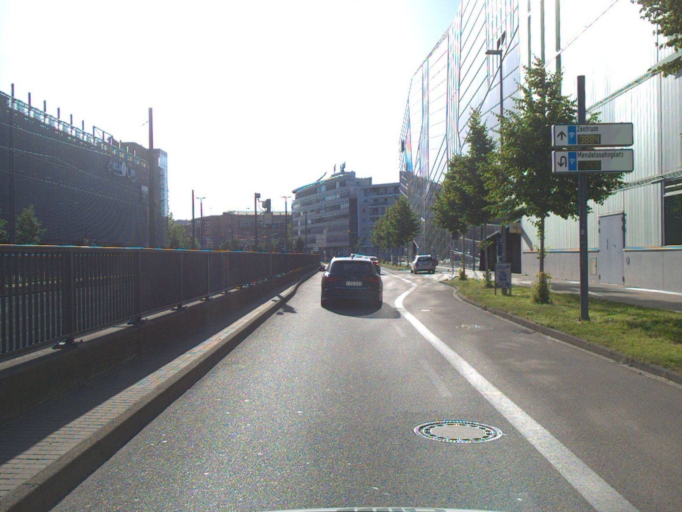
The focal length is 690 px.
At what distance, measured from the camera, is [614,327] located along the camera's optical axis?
13.3m

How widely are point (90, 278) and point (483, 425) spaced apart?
182 inches

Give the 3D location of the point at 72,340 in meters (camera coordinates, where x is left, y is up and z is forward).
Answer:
(2.84, -0.85, 7.35)

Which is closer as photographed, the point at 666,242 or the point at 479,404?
the point at 479,404

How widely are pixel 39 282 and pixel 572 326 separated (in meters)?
10.6

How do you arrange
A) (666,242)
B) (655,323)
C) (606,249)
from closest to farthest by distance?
(655,323), (666,242), (606,249)

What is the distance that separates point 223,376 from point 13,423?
3.26 m

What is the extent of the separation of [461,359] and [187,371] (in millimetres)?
4249

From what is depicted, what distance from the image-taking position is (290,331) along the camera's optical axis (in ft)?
45.2

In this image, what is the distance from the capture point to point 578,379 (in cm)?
852

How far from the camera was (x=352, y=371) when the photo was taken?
357 inches

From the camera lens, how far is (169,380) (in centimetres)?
761

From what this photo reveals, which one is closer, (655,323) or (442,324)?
(655,323)

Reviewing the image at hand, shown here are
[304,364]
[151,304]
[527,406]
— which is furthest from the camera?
[151,304]

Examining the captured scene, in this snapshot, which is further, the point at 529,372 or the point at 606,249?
the point at 606,249

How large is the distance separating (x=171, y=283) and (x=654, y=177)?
1907 centimetres

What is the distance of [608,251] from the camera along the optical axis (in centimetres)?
2844

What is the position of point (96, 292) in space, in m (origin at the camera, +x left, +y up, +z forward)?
(2.85, -0.40, 8.06)

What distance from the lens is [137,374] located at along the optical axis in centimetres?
796

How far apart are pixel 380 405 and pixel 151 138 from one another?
3689cm

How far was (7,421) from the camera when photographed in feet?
18.3

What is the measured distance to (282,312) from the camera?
18.1 m

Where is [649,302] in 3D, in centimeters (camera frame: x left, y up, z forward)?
(-844, -120, 1868)
